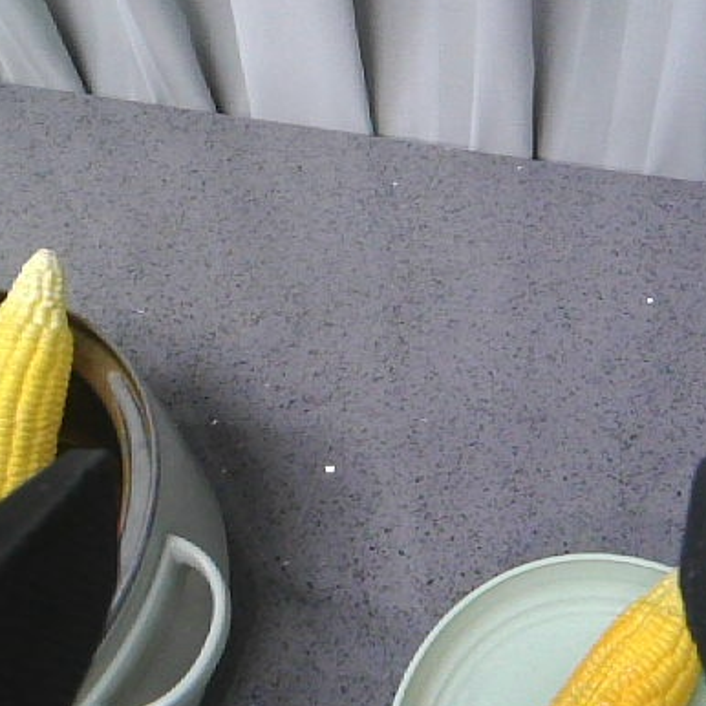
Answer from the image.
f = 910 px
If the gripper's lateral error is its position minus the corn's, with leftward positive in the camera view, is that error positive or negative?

positive

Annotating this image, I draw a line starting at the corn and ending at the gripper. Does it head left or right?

left

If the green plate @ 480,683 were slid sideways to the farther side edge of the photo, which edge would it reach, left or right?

left

